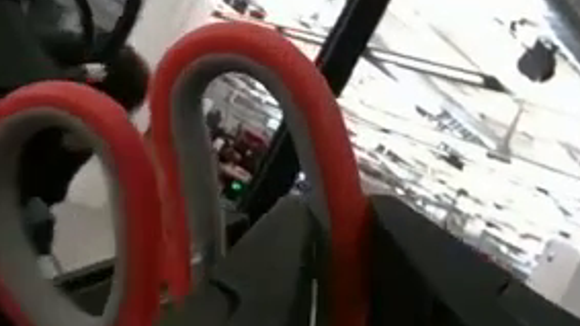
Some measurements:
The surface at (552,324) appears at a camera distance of 2.6 inches.
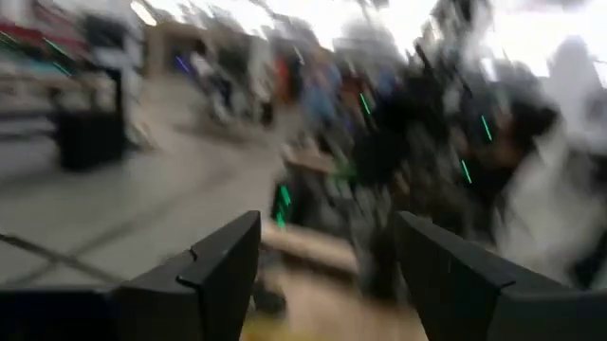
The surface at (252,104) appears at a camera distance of 215.3 inches.
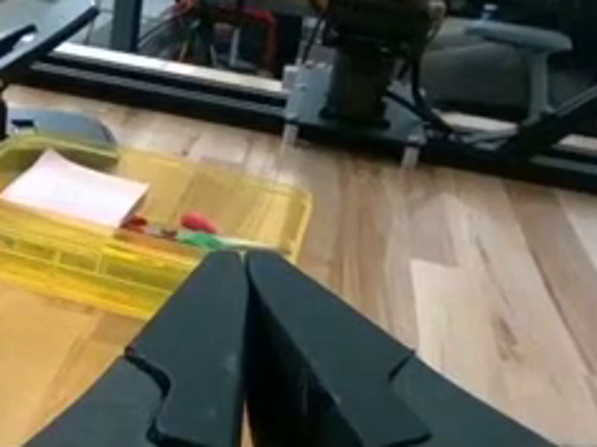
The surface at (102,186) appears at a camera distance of 20.9 inches.
